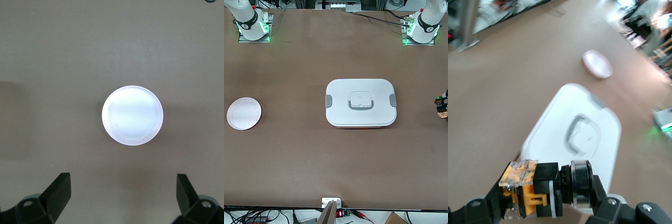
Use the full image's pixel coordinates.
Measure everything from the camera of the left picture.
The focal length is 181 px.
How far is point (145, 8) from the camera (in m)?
0.510
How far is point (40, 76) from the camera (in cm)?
54.8
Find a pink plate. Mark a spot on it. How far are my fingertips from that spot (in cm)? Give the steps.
Where the fingertips would meet: pixel (125, 178), depth: about 16.4 cm
Pink plate: pixel (132, 116), depth: about 55.8 cm
Forward = object depth - fingertip depth = 55.8 - 16.4 = 39.4 cm
Right of the fingertips: about -0.3 cm
Down from the fingertips: about -5.0 cm
Total distance = sqrt(forward^2 + right^2 + down^2) = sqrt(39.4^2 + (-0.3)^2 + (-5.0)^2) = 39.7 cm
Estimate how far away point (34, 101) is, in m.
0.561
